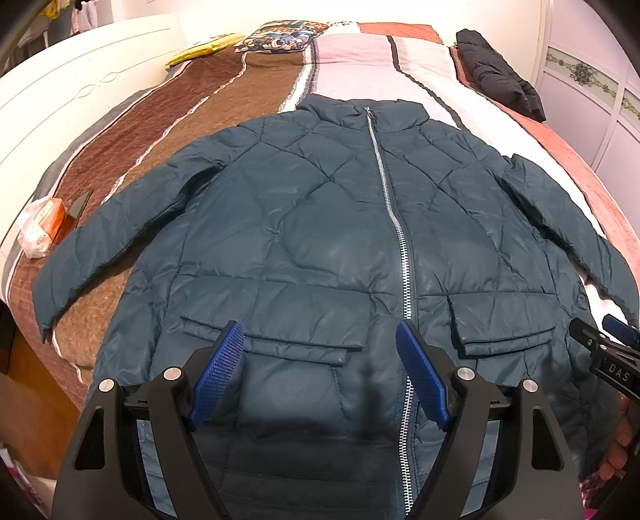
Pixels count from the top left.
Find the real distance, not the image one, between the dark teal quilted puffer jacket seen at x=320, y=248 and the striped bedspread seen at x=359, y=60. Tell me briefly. approx 109 cm
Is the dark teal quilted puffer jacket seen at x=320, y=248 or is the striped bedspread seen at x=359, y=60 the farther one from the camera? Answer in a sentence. It would be the striped bedspread.
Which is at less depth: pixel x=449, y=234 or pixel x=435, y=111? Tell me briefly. pixel x=449, y=234
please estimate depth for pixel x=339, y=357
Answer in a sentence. It's 15 cm away.
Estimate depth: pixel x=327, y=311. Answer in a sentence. Pixel x=327, y=311 sits about 17 cm away.
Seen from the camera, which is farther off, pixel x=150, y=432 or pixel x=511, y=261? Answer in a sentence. Pixel x=511, y=261 is further.
